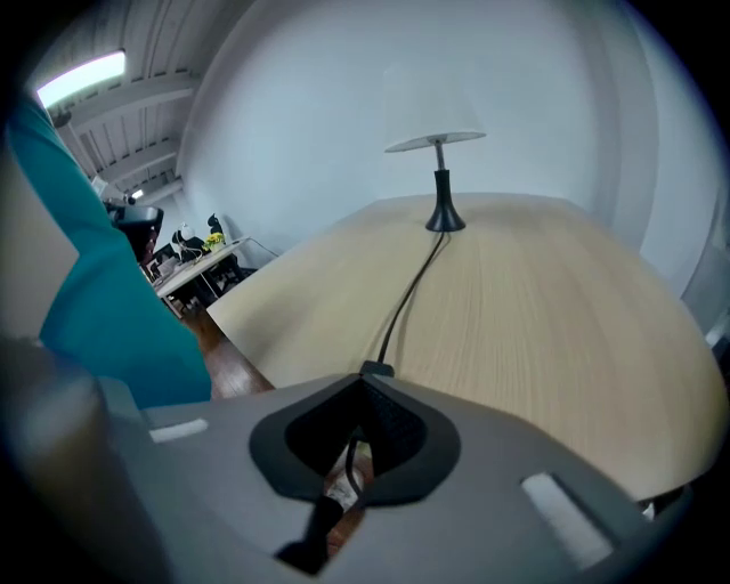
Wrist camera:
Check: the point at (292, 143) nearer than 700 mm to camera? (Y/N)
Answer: N
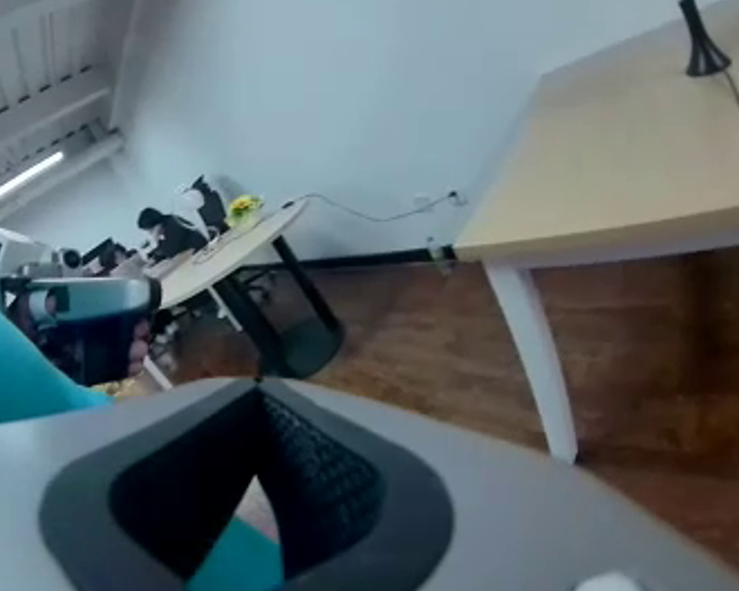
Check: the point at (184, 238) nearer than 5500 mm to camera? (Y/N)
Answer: Y
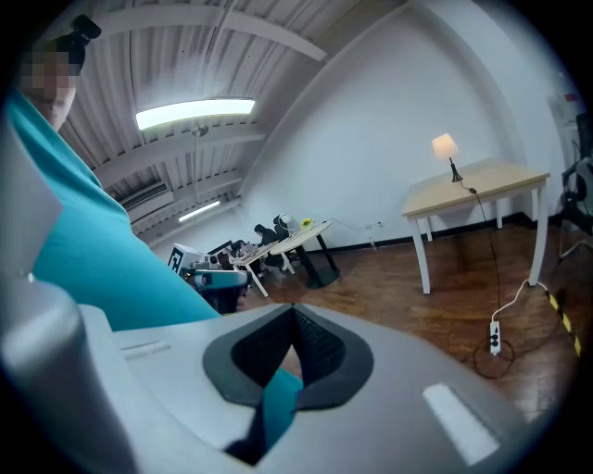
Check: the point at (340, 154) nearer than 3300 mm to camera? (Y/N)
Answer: Y
